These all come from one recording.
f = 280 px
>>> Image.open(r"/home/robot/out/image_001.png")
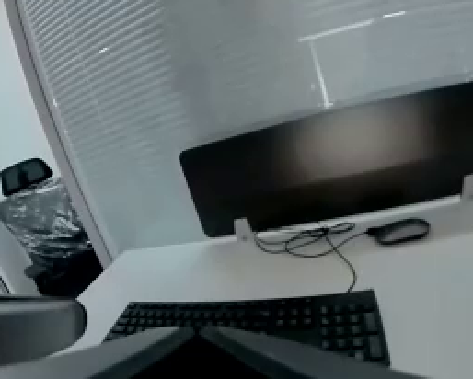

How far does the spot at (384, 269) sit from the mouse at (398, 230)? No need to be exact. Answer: My estimate is 4 inches.
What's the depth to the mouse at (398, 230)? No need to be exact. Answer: Somewhere near 20 inches.
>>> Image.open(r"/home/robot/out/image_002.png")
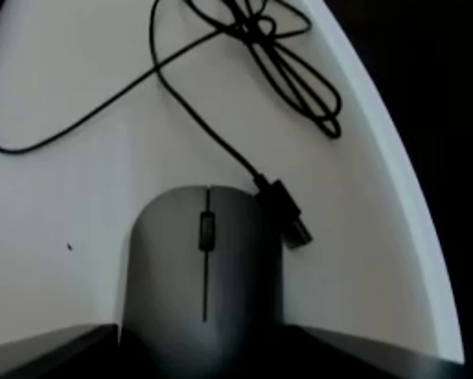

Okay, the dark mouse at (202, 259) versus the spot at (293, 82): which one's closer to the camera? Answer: The nearer one is the dark mouse at (202, 259).
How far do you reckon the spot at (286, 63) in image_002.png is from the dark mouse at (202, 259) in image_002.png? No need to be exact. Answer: They're about 5 inches apart.
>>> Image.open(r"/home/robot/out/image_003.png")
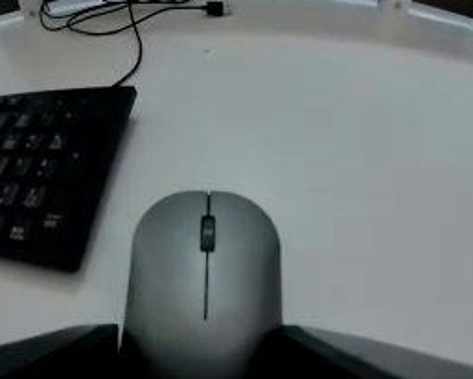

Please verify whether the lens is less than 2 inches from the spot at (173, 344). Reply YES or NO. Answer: NO
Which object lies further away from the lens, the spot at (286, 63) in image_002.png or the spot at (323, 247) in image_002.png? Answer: That would be the spot at (286, 63) in image_002.png.
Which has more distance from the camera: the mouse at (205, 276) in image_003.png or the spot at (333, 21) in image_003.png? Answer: That would be the spot at (333, 21) in image_003.png.
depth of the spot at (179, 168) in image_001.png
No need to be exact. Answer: The depth is 28 inches.
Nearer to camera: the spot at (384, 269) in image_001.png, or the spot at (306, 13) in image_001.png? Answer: Looks like the spot at (384, 269) in image_001.png.
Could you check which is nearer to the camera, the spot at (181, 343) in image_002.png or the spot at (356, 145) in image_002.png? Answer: The spot at (181, 343) in image_002.png is closer to the camera.
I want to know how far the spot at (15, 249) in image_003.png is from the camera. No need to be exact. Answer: It's roughly 4 inches from the lens.
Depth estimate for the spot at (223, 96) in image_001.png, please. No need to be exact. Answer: 25 inches or so.
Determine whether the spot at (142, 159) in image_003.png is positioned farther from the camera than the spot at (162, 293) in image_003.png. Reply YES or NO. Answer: YES
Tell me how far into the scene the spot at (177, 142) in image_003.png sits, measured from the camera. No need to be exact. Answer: Somewhere near 7 inches.
